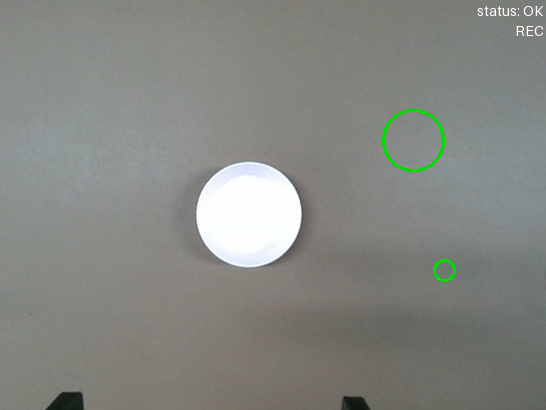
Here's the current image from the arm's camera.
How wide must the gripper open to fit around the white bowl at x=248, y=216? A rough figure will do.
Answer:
12 cm.
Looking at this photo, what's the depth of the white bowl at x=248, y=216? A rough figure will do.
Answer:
54 cm.
